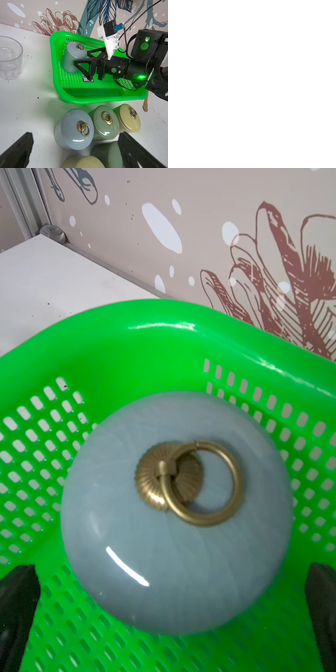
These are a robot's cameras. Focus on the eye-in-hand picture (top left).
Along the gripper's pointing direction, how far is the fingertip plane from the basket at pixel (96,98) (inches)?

Approx. 5.8 in.

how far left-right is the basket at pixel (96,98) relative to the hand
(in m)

Right by 0.055 m.

